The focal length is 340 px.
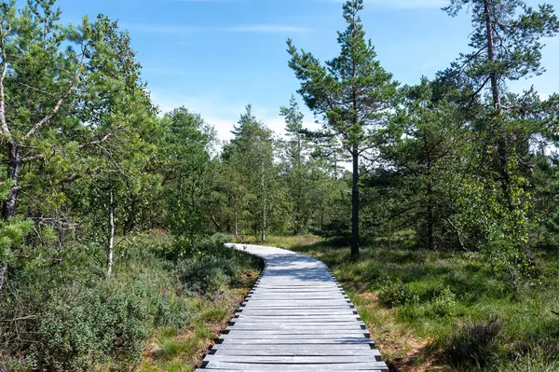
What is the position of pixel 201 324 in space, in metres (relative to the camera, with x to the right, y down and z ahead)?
(-1.80, 3.21, 7.79)

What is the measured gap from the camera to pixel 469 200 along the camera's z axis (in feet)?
31.2

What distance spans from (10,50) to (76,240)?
498cm

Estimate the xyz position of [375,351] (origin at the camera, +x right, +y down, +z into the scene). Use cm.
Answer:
(149, 255, 521)

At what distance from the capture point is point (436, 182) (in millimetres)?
15727

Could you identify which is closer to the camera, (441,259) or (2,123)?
(2,123)

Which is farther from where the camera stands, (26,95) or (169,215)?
(169,215)

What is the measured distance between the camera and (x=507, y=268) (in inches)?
360

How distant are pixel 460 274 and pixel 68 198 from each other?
11316 millimetres

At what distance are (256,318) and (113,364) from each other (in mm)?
2725

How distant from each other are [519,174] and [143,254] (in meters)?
14.1

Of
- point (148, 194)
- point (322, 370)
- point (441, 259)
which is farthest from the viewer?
point (441, 259)

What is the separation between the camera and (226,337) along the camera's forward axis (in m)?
5.93

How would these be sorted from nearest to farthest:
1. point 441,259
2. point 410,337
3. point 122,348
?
point 122,348 < point 410,337 < point 441,259

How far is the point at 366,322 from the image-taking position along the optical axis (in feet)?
25.5

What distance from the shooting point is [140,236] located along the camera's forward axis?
1105cm

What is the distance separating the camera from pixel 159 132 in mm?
8969

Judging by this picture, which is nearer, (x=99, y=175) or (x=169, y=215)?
(x=99, y=175)

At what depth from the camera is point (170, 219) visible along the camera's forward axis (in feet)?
39.7

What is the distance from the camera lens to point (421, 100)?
18.2 meters

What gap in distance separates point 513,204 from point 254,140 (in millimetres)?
27109

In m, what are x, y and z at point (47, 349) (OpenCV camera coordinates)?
(-3.44, 2.42, 4.99)

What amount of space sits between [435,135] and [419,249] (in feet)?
20.4
